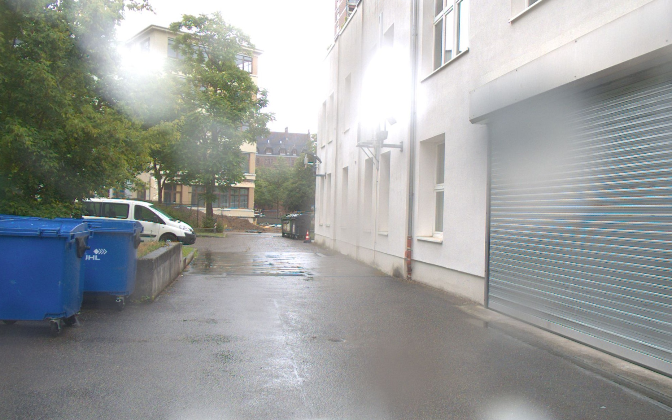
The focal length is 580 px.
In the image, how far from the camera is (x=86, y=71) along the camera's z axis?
39.3 feet

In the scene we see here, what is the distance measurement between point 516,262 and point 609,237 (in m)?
2.41

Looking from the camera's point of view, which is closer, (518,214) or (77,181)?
(518,214)

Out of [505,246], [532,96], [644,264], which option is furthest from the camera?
[505,246]

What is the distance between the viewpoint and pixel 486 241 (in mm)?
10627

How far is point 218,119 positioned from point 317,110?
1004 centimetres

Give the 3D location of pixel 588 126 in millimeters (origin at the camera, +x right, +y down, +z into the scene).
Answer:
(3328, -1049, 7645)

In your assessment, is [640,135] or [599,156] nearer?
[640,135]

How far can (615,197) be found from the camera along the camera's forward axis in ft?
23.3

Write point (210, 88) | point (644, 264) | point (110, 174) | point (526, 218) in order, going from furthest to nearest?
point (210, 88), point (110, 174), point (526, 218), point (644, 264)

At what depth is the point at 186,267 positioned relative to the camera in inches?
656

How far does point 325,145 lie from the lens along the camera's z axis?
28.0 meters

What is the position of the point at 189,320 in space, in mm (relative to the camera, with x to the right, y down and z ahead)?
(-2126, 1526, 8464)

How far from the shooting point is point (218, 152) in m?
38.7

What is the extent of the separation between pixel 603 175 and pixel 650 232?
1090 mm

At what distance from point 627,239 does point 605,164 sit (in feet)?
3.18

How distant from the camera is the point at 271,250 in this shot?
976 inches

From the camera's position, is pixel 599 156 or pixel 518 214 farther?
pixel 518 214

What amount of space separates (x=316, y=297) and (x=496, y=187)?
3909 millimetres

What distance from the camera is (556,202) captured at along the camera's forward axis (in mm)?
8378

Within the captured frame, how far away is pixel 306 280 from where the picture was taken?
14.3 m

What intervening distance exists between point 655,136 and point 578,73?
1313mm

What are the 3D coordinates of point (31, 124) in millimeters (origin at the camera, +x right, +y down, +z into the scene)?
(-6290, -1684, 12085)
